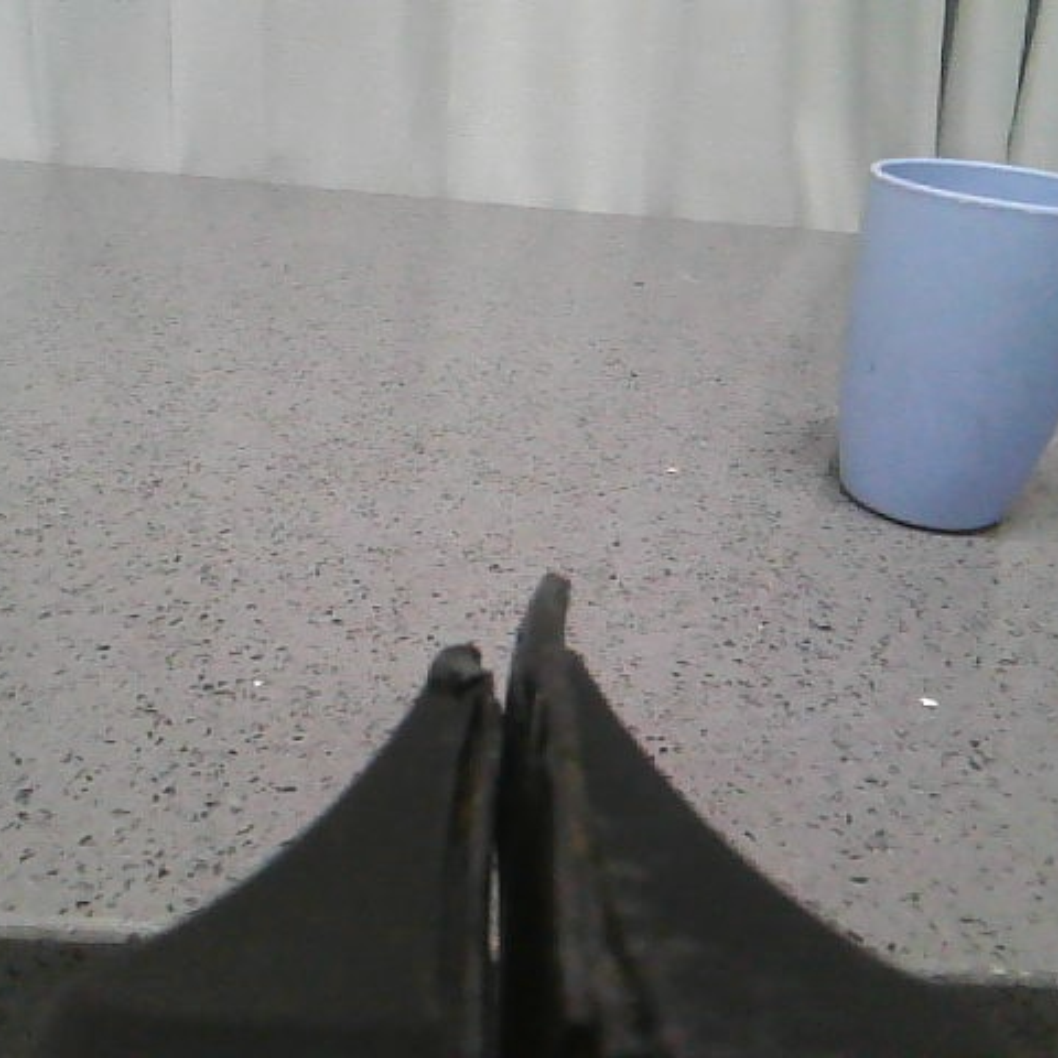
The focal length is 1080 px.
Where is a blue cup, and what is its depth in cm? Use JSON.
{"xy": [977, 342], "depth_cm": 31.4}
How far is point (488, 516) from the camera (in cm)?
33.5
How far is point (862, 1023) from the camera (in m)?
0.059
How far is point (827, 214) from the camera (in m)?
0.775
